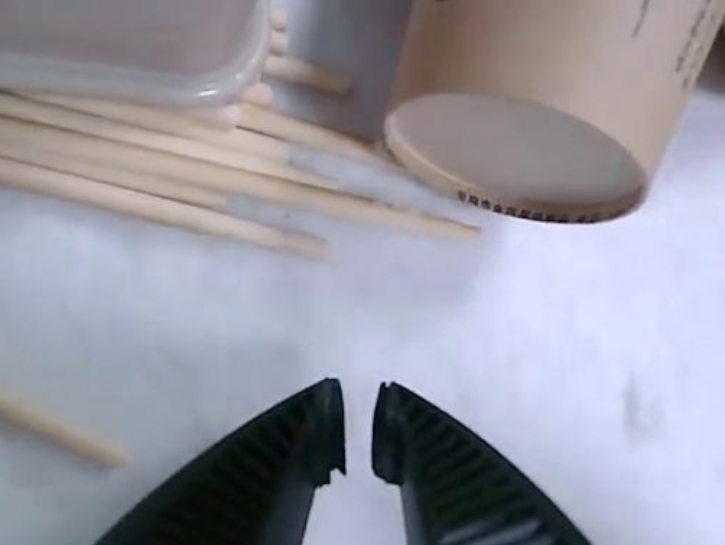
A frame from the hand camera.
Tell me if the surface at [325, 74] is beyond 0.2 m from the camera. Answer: No
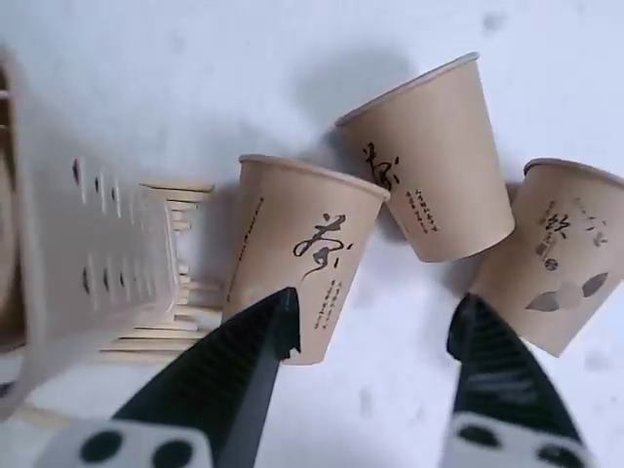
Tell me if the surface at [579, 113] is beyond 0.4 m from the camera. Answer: No
